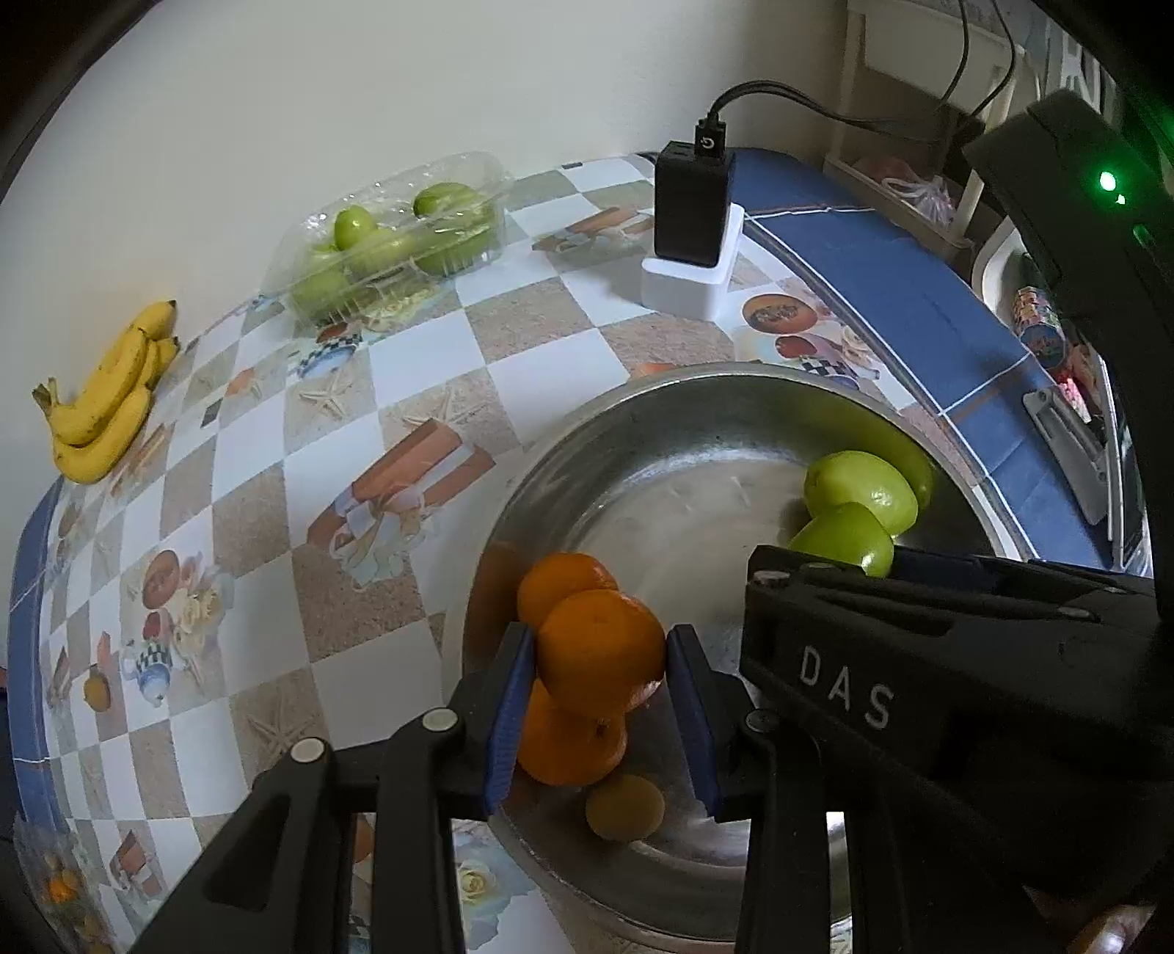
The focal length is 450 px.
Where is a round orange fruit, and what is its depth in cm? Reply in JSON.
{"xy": [560, 574], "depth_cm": 15.6}
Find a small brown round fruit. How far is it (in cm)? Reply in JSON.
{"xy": [625, 806], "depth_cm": 12.9}
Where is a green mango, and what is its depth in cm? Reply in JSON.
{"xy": [845, 534], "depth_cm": 13.4}
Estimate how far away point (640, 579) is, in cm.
18.3
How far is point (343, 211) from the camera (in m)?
0.267
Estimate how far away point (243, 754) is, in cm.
15.3
